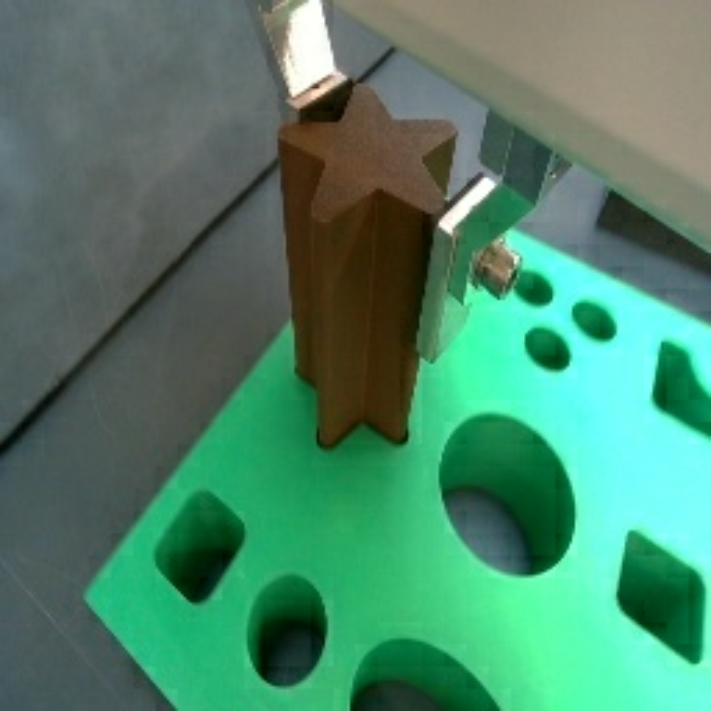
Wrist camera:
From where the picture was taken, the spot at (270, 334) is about 27.0 centimeters away.
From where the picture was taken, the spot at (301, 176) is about 12.5 centimeters away.
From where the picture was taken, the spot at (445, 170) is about 13.1 centimeters away.
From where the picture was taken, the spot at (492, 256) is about 10.5 centimeters away.
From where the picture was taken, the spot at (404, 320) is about 13.0 centimeters away.
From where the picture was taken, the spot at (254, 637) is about 15.2 centimeters away.
